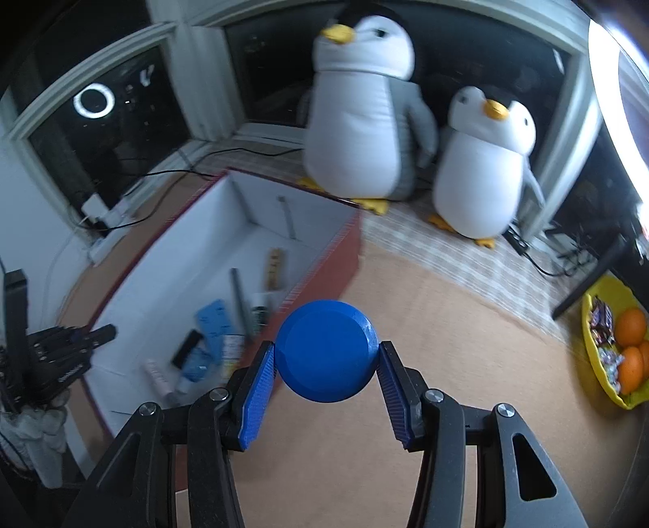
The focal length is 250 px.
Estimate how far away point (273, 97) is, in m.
0.506
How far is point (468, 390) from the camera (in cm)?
21.6
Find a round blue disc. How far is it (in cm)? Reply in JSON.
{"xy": [325, 345], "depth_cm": 10.9}
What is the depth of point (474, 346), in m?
0.240
